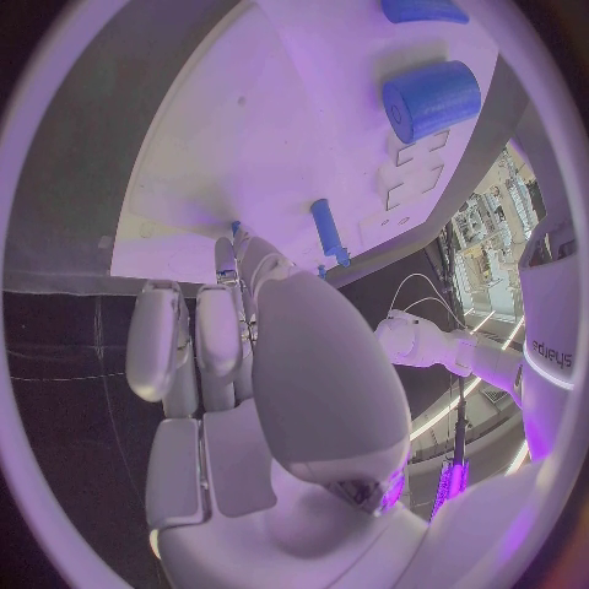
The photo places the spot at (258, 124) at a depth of 7 centimetres.
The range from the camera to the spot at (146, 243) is 12 centimetres.
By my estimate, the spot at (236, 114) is 6 centimetres from the camera.
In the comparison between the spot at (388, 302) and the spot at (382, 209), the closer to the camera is the spot at (382, 209).
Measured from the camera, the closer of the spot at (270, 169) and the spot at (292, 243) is the spot at (270, 169).
